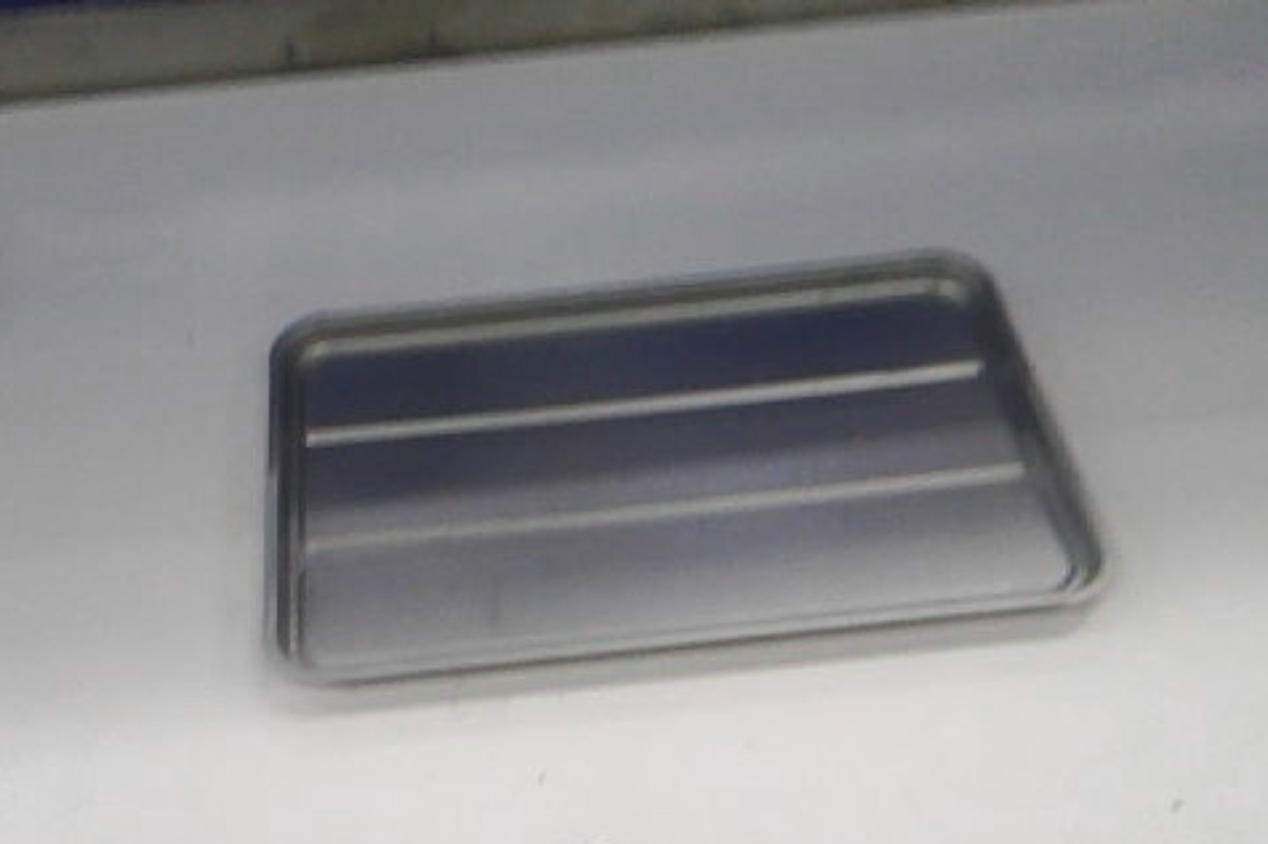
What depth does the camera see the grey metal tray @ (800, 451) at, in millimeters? 399 mm
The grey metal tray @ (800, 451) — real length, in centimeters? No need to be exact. 23 cm
